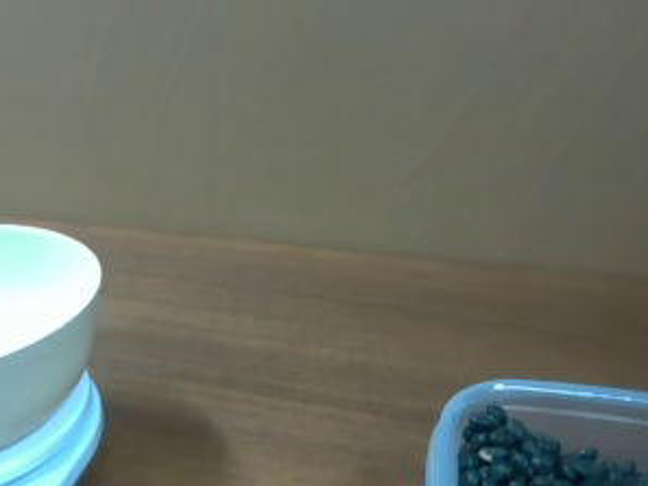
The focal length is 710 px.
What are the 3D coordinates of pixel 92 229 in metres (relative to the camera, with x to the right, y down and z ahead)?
(-0.225, -0.013, 0.670)

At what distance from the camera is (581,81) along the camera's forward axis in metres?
0.559

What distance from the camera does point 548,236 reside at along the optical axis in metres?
0.613

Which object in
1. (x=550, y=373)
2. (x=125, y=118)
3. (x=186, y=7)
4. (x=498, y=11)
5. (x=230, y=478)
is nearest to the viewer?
(x=230, y=478)

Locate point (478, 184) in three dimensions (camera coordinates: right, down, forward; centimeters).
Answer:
(12.6, -4.9, 60.5)

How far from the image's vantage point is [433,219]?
0.624 m

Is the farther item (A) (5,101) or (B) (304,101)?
(A) (5,101)

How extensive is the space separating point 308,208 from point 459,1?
0.211 m

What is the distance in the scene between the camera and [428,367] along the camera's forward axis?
0.477 metres

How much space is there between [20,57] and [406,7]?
0.350 metres

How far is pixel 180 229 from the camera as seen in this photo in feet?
2.205

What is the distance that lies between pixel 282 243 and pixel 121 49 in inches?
8.90

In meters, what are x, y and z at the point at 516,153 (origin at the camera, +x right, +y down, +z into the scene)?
(0.152, -0.072, 0.590)

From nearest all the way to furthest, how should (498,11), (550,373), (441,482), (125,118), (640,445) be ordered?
1. (441,482)
2. (640,445)
3. (550,373)
4. (498,11)
5. (125,118)

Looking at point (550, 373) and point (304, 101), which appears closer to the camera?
point (550, 373)

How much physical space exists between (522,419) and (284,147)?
0.360 meters

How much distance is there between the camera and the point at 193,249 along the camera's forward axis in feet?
2.080

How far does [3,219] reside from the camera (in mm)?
692

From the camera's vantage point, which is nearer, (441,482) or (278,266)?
(441,482)

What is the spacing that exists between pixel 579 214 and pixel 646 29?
0.485 feet

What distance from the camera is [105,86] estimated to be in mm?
625

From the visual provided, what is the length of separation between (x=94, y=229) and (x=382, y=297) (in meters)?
0.294

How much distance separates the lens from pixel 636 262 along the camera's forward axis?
609 millimetres
